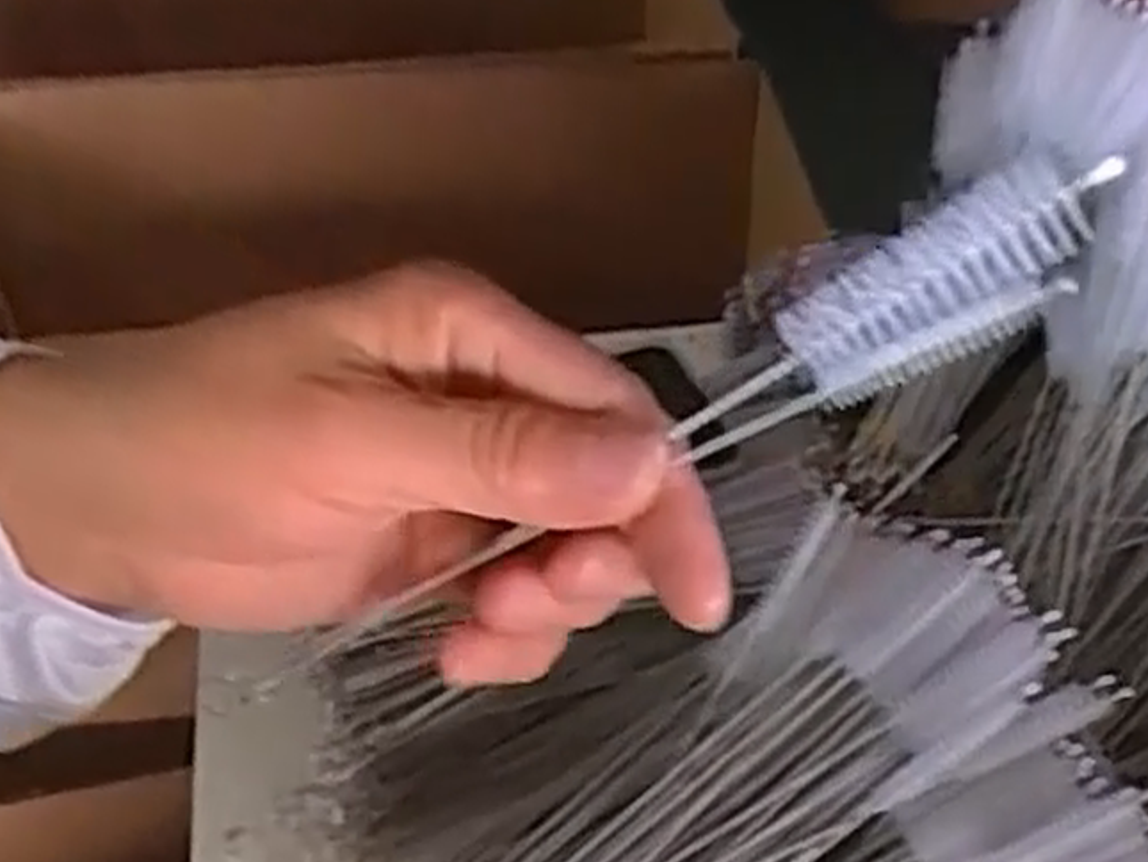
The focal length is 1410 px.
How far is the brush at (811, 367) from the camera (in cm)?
25.1
